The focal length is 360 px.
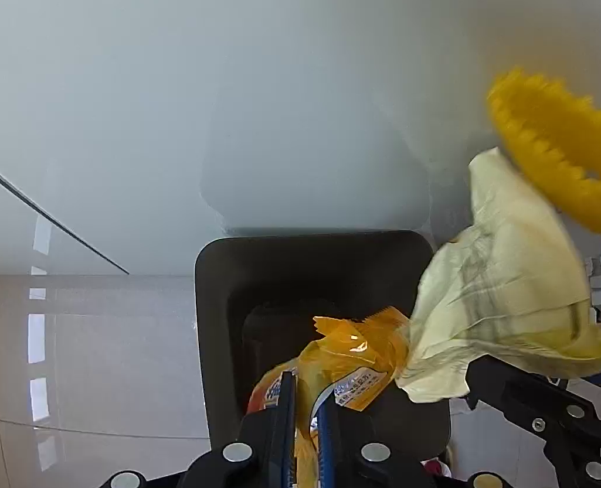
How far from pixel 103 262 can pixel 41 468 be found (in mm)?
460

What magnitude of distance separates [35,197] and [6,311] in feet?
1.638

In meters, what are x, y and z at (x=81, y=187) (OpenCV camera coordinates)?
(-0.138, -0.040, 0.197)

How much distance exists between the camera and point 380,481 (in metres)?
0.063

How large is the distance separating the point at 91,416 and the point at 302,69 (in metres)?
0.642

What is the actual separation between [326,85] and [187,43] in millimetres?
52

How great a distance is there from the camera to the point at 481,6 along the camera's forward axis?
0.253 feet

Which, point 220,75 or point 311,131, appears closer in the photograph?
point 220,75

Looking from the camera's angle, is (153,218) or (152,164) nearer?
(152,164)

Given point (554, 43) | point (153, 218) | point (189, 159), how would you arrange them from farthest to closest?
point (153, 218) → point (189, 159) → point (554, 43)

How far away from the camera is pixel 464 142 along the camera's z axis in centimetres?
15.7

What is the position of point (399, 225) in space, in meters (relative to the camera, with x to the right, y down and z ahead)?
(0.082, -0.017, 0.293)

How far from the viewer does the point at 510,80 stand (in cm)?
10.4

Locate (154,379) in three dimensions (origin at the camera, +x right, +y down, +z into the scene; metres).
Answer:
(-0.250, 0.223, 0.545)

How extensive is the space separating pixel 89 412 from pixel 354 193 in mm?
585

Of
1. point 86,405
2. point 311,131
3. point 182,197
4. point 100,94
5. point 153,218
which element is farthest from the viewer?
point 86,405

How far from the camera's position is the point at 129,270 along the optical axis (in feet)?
1.566

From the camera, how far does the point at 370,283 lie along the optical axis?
0.380 metres

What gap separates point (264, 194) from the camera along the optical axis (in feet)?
0.758

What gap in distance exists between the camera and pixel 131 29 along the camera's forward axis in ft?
0.287

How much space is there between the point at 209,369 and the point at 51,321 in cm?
46.3

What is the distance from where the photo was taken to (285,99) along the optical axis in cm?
13.3

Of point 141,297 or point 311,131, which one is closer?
point 311,131
